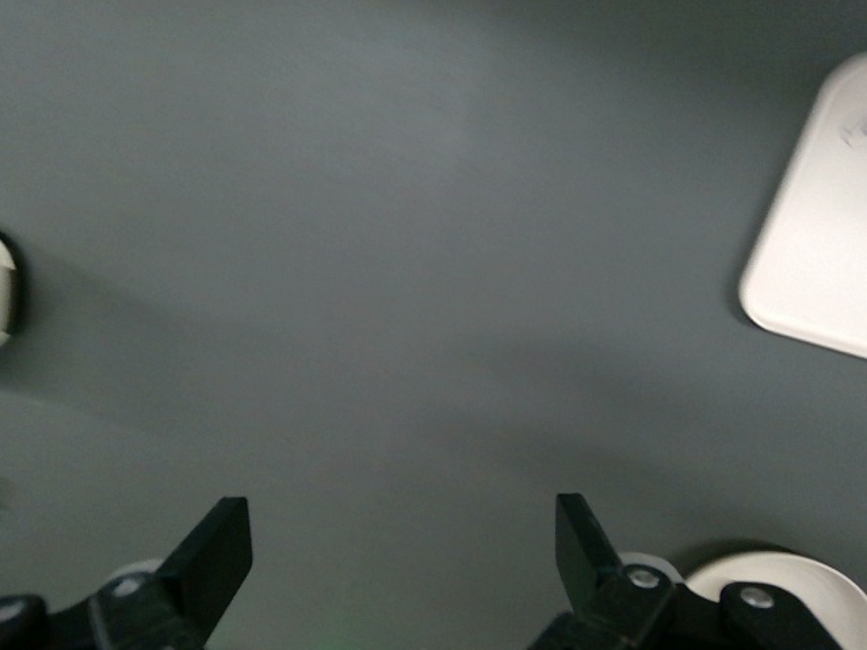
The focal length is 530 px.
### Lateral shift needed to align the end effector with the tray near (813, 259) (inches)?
12.8 inches right

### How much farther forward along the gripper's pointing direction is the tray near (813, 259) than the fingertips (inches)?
11.2 inches

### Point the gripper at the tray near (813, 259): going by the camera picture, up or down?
Up

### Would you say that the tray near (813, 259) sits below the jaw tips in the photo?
No

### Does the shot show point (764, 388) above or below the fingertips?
Above

